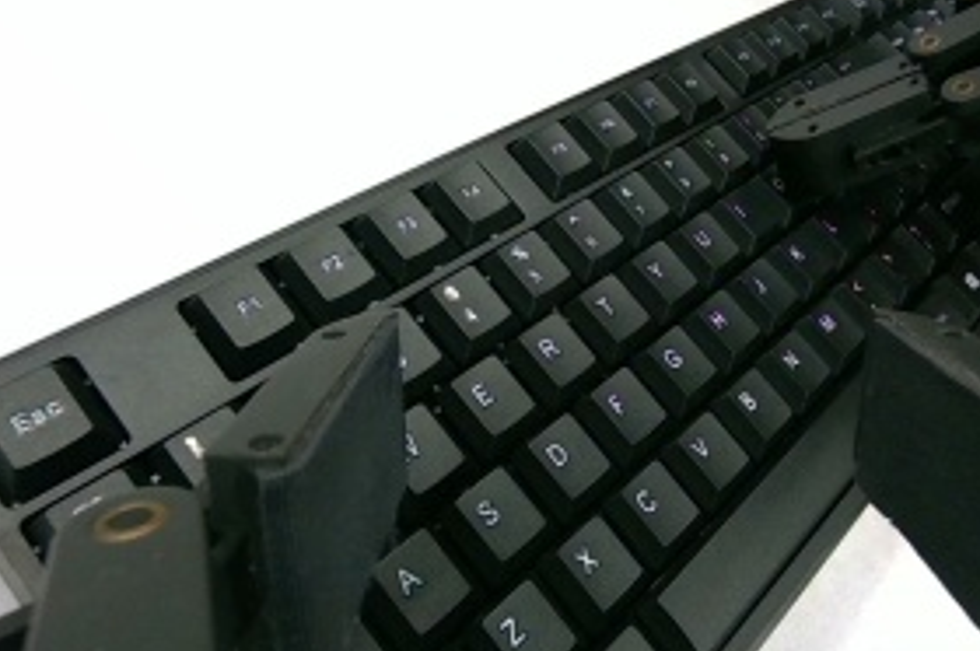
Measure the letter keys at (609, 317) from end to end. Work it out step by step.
Real span ≈ 1.4 cm
Edge pixels: (586, 291), (628, 338)
Apparent span = √((628 − 586)² + (338 − 291)²) = 63 px
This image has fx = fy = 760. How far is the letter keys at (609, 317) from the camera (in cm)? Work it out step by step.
Distance from the camera = focal length × real span ÷ apparent span = 760 × 1.4 ÷ 63 = 16.9 cm
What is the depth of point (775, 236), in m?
0.21
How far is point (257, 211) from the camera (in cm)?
17.9
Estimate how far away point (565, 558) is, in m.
0.14
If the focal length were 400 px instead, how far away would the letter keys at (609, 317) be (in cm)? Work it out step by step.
Distance from the camera = focal length × real span ÷ apparent span = 400 × 1.4 ÷ 63 = 8.9 cm
